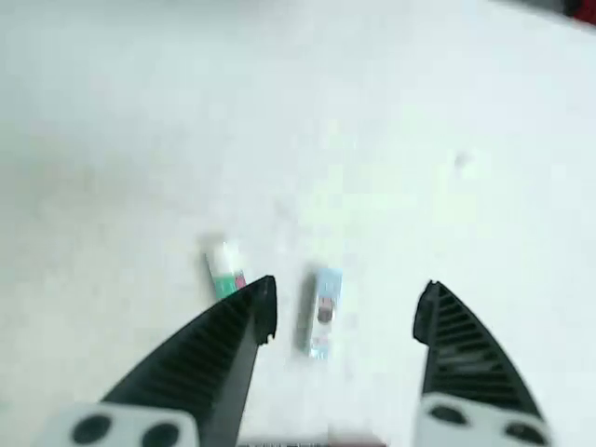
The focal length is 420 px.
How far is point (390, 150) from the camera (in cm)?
41.3
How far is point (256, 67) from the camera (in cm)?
39.0
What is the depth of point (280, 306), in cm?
33.9
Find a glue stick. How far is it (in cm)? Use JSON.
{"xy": [223, 269], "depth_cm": 33.4}
